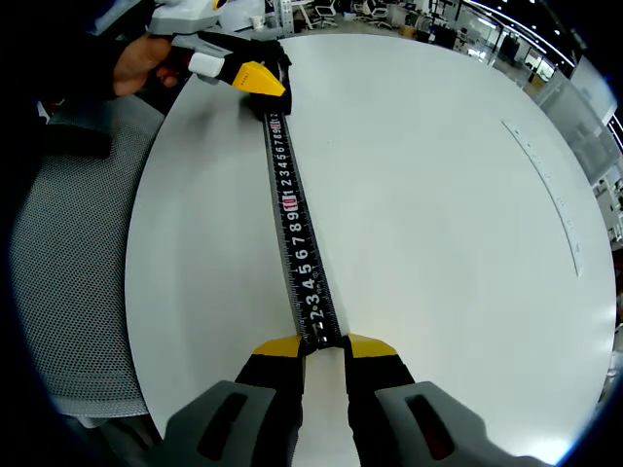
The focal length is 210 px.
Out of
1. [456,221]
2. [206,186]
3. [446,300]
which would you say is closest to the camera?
[446,300]

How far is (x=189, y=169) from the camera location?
0.18m

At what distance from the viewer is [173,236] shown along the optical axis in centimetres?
15.4

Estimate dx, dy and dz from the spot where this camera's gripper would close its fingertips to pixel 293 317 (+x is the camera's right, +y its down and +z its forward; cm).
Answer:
(-2.2, -1.0, 0.5)

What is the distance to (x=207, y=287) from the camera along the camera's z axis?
13.9 centimetres

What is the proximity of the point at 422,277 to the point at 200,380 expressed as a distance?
0.619 ft

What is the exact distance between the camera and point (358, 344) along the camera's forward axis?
0.300ft

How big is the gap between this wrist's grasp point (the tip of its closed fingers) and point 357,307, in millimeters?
27

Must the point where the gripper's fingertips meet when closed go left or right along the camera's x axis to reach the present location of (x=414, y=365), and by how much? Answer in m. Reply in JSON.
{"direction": "right", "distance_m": 0.062}

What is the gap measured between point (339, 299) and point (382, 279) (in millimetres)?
33

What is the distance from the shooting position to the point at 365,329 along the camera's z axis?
12.6 cm

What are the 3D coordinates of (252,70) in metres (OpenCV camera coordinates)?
(-0.060, -0.151, 0.131)

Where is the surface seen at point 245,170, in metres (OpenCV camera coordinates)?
(-0.068, -0.064, 0.174)

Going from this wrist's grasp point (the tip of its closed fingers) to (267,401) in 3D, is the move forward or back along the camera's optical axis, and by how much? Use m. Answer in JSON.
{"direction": "back", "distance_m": 0.075}

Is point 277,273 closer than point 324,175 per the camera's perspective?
Yes

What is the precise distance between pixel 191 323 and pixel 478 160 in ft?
1.09

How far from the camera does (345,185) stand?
6.47 inches

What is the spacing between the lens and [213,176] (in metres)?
0.17

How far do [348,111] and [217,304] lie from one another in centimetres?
23.1

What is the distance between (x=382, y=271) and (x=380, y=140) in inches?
5.10

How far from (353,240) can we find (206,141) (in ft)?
0.66

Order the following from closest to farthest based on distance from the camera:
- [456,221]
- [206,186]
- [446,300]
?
[446,300] → [456,221] → [206,186]

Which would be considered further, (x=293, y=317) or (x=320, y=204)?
(x=320, y=204)

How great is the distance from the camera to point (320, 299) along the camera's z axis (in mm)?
121

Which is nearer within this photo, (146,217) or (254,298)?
(254,298)

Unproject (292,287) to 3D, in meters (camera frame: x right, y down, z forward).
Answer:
(-0.016, 0.029, 0.122)

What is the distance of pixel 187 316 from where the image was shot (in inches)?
5.13
